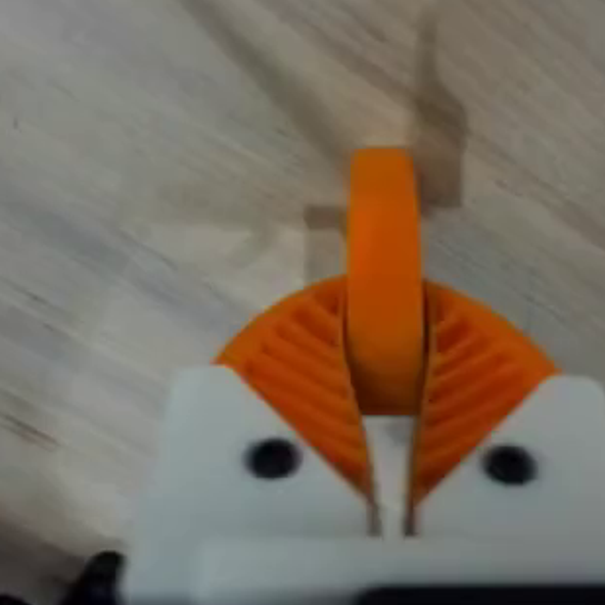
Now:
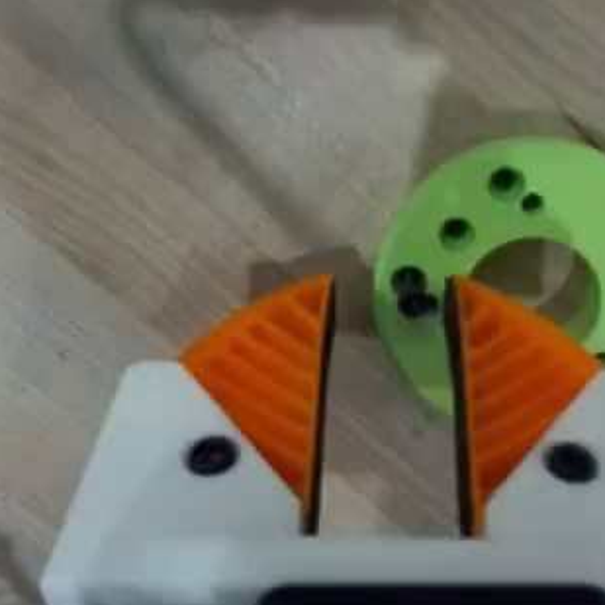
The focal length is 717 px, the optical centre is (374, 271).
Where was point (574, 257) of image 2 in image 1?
out of view
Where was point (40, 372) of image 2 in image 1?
out of view
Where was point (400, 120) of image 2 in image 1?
out of view
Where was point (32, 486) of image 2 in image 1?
out of view
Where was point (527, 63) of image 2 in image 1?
out of view
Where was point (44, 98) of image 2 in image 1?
out of view
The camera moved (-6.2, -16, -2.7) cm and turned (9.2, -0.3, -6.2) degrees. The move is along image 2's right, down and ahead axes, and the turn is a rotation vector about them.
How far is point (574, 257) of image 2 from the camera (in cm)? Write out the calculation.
Same point in image 1: out of view, so can't triangulate
Depth: about 21.4 cm
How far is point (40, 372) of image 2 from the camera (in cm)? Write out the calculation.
Same point in image 1: out of view, so can't triangulate
Depth: about 24.3 cm
